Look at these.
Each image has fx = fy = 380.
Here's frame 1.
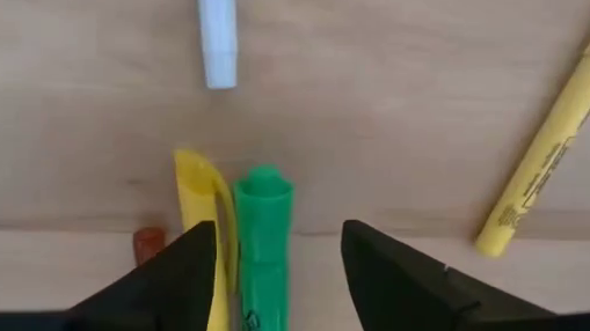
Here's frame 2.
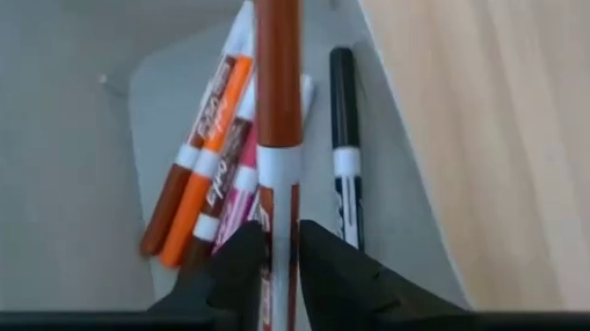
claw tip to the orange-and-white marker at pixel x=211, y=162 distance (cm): 7.7
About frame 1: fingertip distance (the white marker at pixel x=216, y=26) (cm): 6.4
